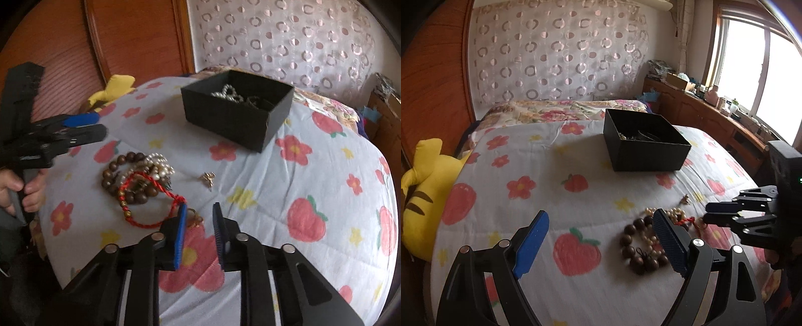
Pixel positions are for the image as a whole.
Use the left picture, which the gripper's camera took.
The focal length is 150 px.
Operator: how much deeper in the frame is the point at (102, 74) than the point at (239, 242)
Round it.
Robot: 0.54 m.
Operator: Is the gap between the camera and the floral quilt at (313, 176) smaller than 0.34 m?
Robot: Yes.
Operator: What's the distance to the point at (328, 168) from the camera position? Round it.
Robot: 0.15 m.
